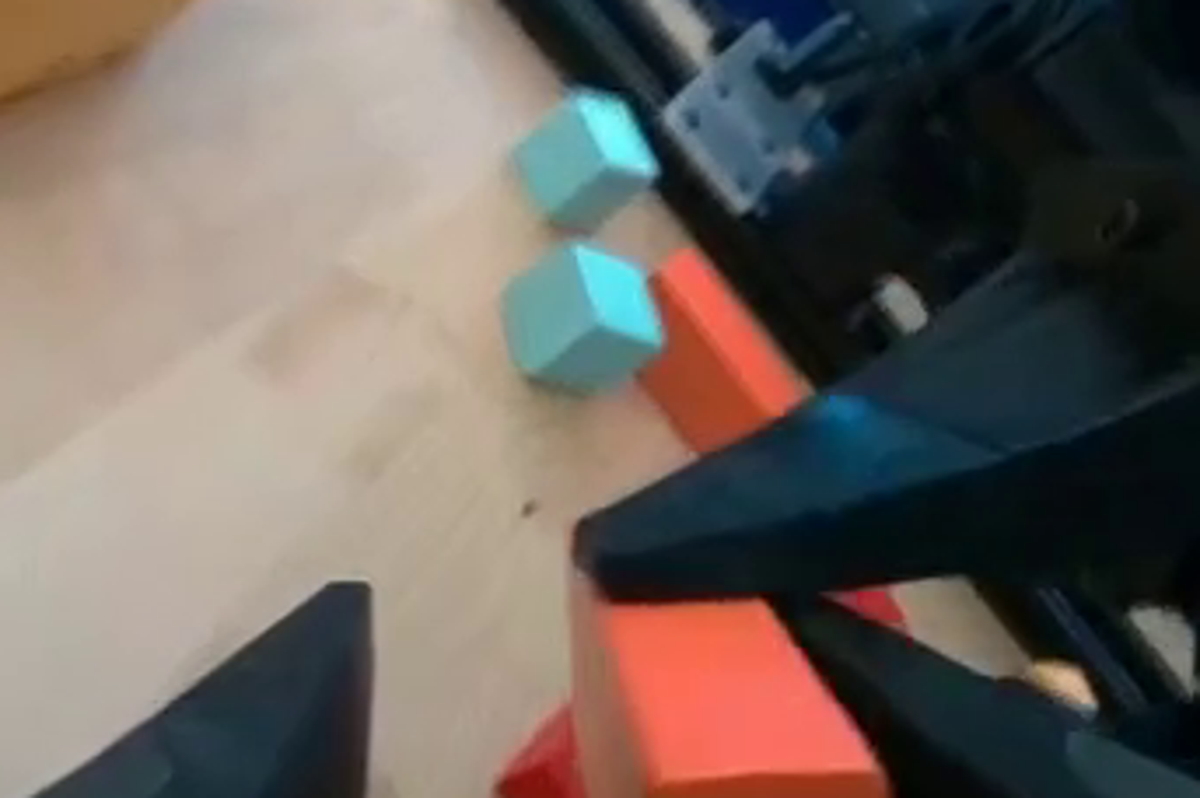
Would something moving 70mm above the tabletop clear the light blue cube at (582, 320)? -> Yes.
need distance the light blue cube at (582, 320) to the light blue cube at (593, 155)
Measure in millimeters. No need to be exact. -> 76mm.
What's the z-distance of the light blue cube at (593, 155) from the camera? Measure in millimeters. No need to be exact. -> 355mm.
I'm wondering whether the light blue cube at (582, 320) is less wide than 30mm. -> No.
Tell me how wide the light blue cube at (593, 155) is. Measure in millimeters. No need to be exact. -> 44mm.
